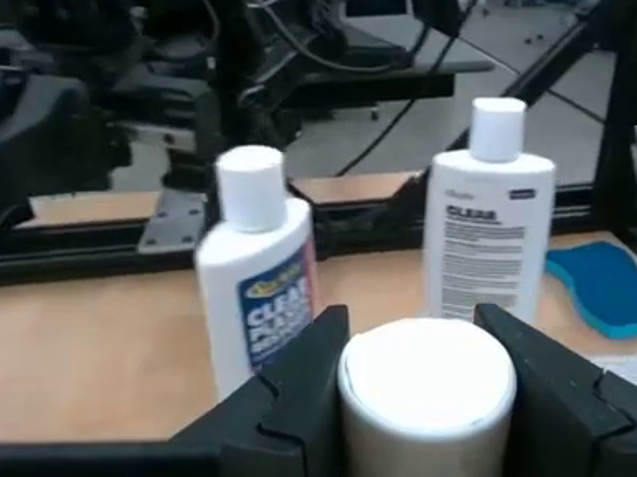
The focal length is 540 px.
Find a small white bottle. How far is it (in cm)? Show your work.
Location: (490, 193)
Edge pixels: (428, 203), (550, 215)
Size in the image = √((550 - 428)² + (215 - 203)²) = 123 px
Physical size ≈ 6.7 cm
Distance from the camera = focal length · physical size / size in the image = 540 · 6.7 / 123 = 29.4 cm
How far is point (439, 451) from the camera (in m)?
0.071
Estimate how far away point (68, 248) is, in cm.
48.1
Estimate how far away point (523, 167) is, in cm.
28.0
